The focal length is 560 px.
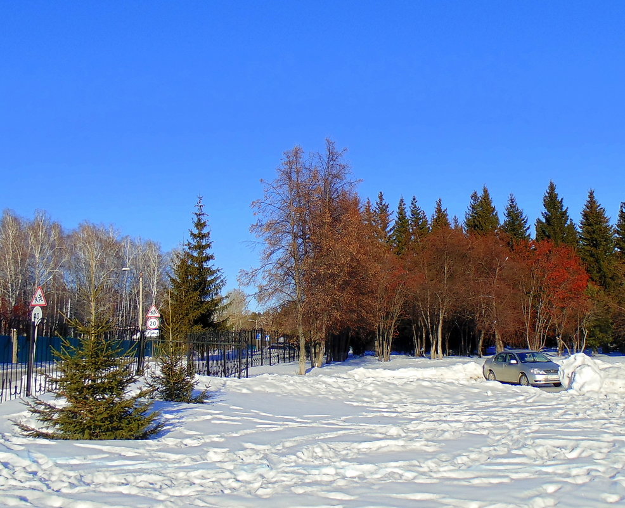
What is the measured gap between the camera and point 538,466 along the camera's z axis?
7.46 metres

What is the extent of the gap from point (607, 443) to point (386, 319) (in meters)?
34.7

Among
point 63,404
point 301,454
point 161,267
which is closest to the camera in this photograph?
point 301,454

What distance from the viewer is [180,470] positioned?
23.5 feet

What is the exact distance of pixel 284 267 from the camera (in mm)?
26016

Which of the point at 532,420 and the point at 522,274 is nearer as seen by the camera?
the point at 532,420

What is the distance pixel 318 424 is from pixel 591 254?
62437 millimetres

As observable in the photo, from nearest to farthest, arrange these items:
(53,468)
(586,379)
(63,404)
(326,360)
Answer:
(53,468), (63,404), (586,379), (326,360)

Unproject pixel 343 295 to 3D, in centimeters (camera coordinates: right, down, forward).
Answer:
(147, 198, 2688)

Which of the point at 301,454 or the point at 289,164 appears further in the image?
the point at 289,164

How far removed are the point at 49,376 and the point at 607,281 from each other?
64194 mm

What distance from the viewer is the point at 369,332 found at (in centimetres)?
4725

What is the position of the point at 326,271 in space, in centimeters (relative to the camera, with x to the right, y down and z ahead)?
(66, 82, 2591)

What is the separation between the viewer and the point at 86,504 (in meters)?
5.58

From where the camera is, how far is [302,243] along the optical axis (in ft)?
86.8

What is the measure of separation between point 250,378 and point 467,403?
738cm

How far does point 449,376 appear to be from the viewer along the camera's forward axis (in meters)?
23.9

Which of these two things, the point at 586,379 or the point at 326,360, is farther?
the point at 326,360

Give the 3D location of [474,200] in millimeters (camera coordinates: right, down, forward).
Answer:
(21142, -6951, 73188)

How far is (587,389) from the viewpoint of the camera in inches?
725

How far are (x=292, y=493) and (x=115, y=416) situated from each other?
13.6ft

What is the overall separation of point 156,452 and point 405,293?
3580 centimetres

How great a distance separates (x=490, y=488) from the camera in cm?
641
